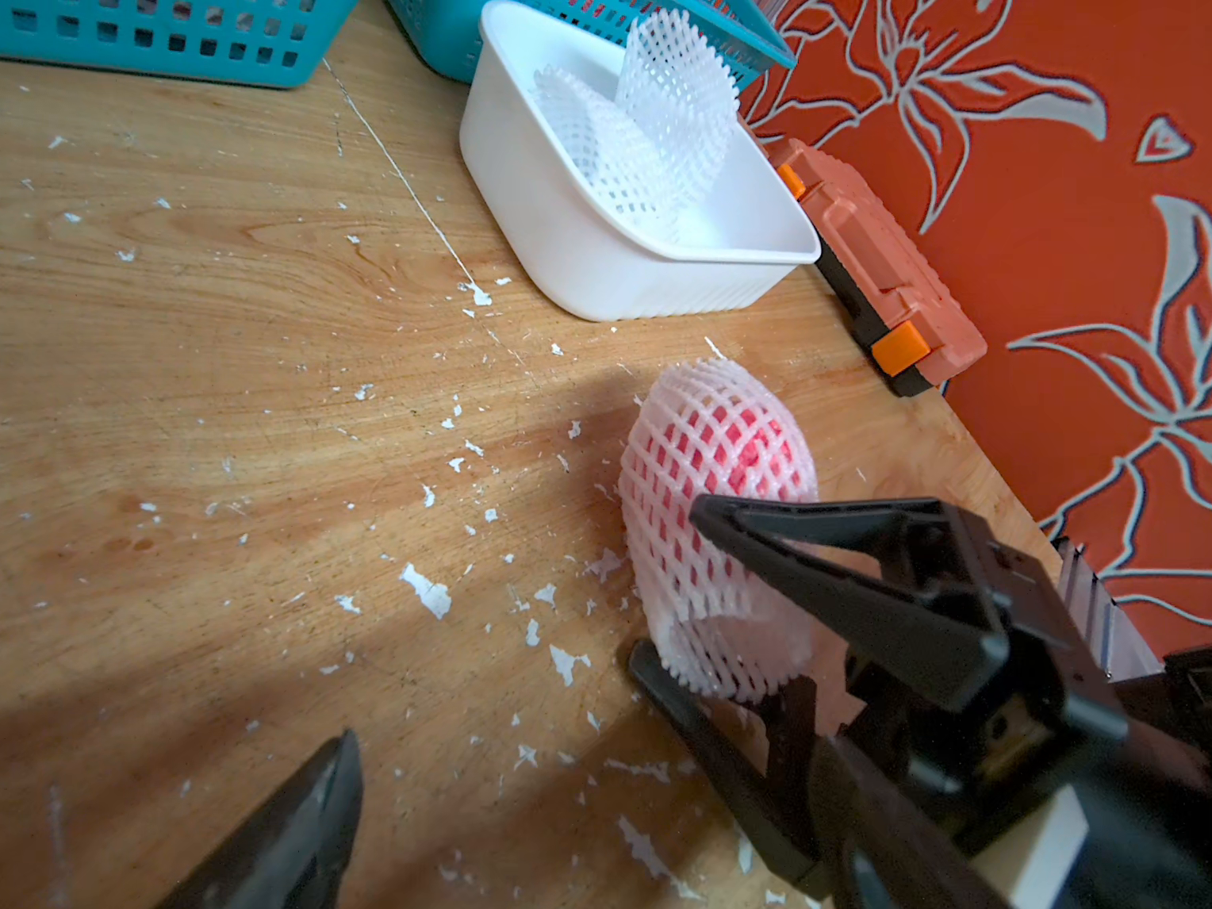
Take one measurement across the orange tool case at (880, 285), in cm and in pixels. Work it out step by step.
Real span ≈ 27.1 cm
Edge pixels: (779, 142), (948, 379)
Span in pixels = sqrt((948 - 779)^2 + (379 - 142)^2) = 291 px
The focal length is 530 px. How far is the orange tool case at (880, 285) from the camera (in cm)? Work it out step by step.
Depth = focal length * real span / span in pixels = 530 * 27.1 / 291 = 49.4 cm
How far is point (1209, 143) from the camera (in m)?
0.490
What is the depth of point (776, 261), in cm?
32.2
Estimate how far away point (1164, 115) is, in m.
0.506
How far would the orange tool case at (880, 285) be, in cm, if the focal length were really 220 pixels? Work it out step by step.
Depth = focal length * real span / span in pixels = 220 * 27.1 / 291 = 20.5 cm
